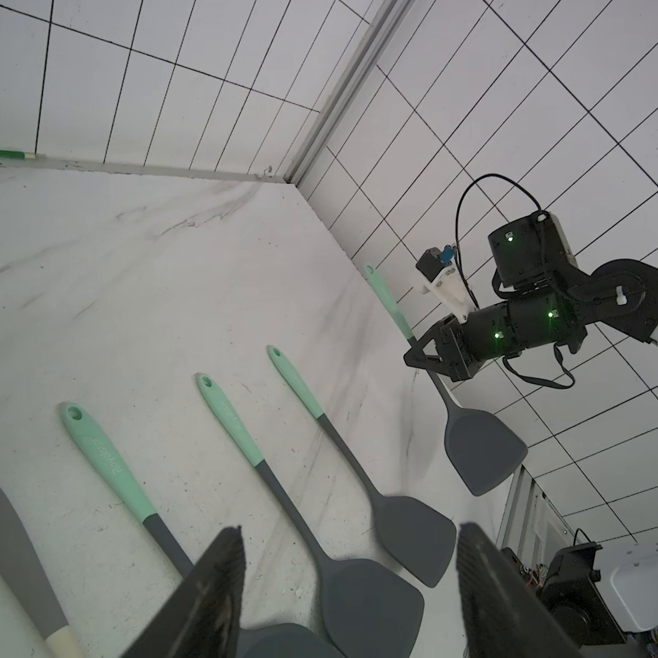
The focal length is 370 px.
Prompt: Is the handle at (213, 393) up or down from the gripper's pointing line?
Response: It's down in the gripper's frame.

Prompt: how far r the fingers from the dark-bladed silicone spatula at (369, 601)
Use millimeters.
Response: Close to 330 mm.

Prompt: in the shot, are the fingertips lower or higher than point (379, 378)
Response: In the shot, the fingertips appear lower than point (379, 378).

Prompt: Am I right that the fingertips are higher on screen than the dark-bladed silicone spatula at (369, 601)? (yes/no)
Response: Yes.

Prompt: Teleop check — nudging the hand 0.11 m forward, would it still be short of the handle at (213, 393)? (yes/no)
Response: Yes

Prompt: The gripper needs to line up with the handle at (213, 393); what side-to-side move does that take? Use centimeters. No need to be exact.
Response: Just about 14 cm to the left.

